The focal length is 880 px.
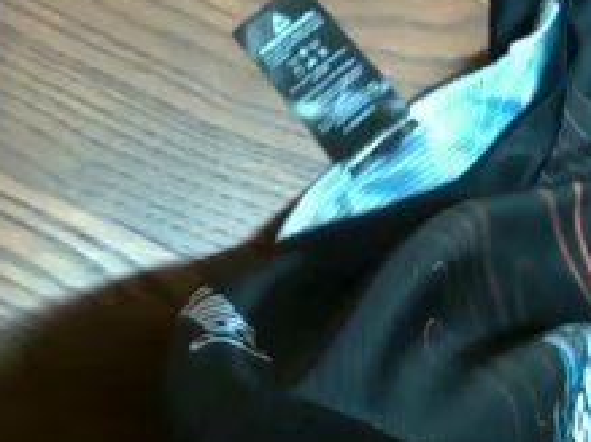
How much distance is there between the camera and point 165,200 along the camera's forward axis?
26.1 centimetres

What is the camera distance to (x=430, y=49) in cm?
29.9

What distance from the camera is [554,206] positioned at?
0.30m

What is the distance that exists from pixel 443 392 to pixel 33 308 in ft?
0.41

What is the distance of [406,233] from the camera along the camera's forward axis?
28.2cm

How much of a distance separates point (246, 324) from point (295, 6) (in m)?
0.10

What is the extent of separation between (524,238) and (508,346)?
3.6 cm

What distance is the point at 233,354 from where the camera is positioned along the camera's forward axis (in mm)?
235

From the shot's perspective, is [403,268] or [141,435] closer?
[141,435]

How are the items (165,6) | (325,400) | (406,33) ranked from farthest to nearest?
(406,33), (165,6), (325,400)

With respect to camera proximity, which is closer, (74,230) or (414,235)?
(74,230)

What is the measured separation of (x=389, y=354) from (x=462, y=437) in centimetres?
3.5

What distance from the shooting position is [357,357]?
0.843ft

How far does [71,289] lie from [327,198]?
85 millimetres

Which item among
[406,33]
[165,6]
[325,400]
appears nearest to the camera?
[325,400]

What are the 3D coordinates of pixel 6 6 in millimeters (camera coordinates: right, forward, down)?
(-84, 251, -62)

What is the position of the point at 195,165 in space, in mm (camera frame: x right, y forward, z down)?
(-31, 265, -16)

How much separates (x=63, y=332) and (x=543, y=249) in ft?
0.52

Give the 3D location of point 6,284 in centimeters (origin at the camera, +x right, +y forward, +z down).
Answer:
(-8.2, 24.2, 1.8)

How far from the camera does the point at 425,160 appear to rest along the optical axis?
0.29 meters

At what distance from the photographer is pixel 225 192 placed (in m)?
0.27

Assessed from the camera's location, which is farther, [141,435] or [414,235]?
[414,235]

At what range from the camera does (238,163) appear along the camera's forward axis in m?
0.27
